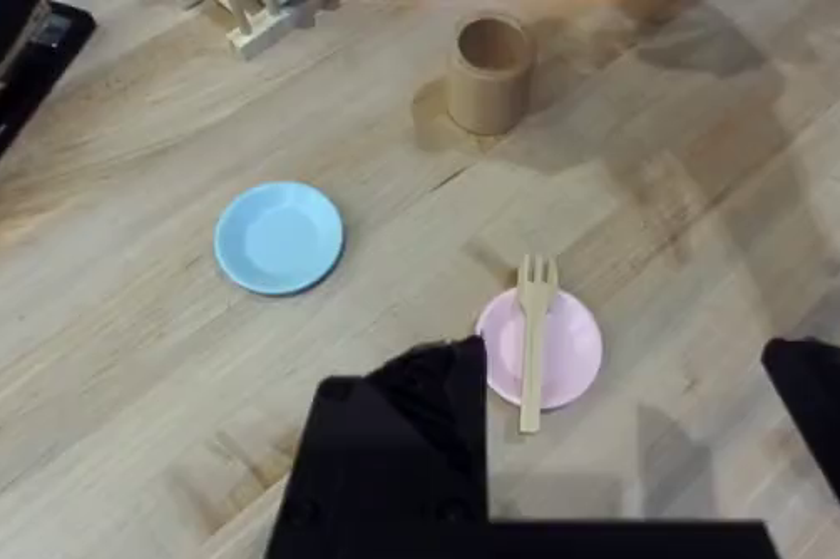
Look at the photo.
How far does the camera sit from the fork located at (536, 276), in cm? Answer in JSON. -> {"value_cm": 38.5}
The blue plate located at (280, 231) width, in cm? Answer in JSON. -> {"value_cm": 7.8}
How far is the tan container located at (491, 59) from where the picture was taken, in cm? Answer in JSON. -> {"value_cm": 42.5}
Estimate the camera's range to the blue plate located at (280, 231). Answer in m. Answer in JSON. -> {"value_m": 0.395}
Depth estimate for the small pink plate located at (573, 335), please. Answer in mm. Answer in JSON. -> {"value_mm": 381}
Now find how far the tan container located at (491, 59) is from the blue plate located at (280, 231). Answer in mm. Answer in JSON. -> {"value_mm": 187}
